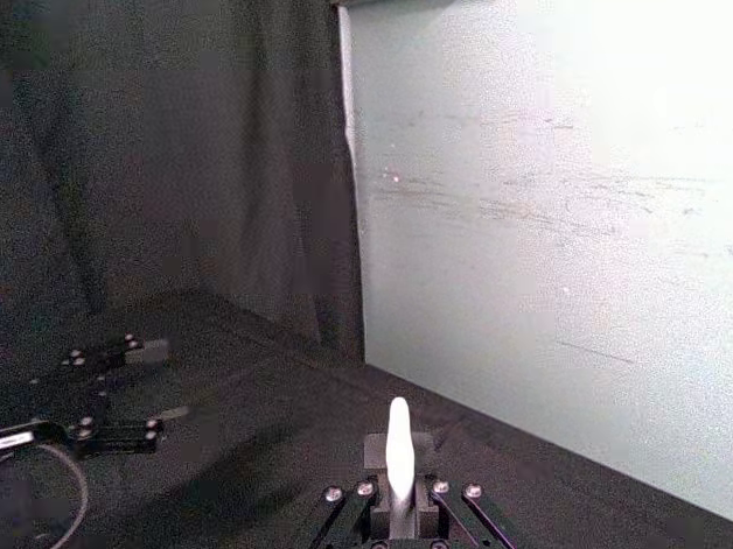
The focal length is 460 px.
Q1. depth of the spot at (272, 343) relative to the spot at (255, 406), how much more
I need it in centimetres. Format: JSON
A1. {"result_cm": 12.5}

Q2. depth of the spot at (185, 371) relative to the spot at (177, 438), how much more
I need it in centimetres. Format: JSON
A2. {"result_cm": 12.0}

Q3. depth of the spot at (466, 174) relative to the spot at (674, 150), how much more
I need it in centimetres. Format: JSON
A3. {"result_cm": 19.4}

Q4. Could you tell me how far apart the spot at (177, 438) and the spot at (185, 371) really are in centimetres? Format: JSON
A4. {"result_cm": 13.5}

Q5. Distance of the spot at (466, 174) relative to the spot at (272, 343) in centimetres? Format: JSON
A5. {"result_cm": 41.2}

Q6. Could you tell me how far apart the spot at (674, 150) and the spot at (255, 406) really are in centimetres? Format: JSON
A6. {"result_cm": 59.6}

